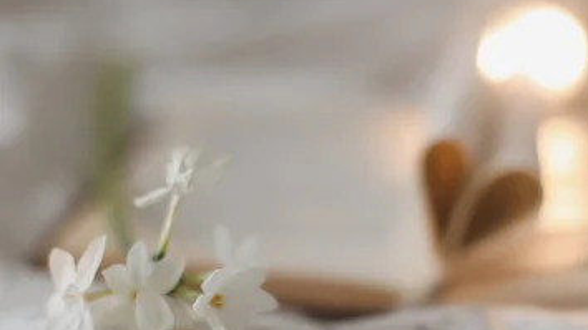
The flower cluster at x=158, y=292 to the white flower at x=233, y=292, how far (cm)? 2.1 centimetres.
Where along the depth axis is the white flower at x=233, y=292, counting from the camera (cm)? 48.4 centimetres.
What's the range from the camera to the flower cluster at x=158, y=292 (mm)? 479 millimetres.
